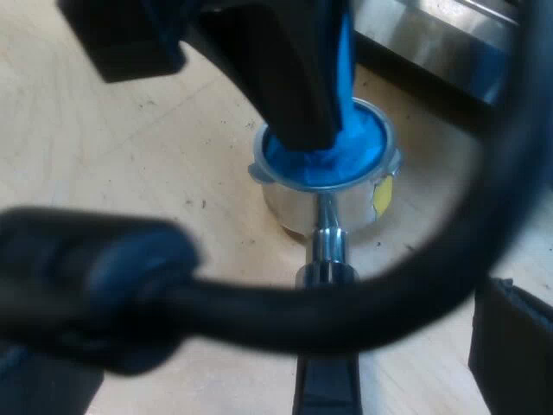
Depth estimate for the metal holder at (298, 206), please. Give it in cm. 21.1 cm
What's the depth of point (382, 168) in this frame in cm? 20.7 cm
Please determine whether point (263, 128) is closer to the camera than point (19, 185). Yes
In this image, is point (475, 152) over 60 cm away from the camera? No
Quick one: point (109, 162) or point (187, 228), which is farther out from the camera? Point (109, 162)
